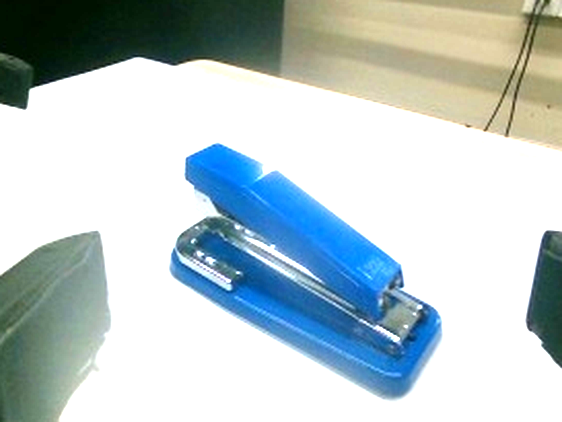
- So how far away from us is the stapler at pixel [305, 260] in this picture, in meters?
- 0.187 m
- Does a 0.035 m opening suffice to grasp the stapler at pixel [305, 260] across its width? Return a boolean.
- false
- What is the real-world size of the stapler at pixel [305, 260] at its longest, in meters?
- 0.130 m
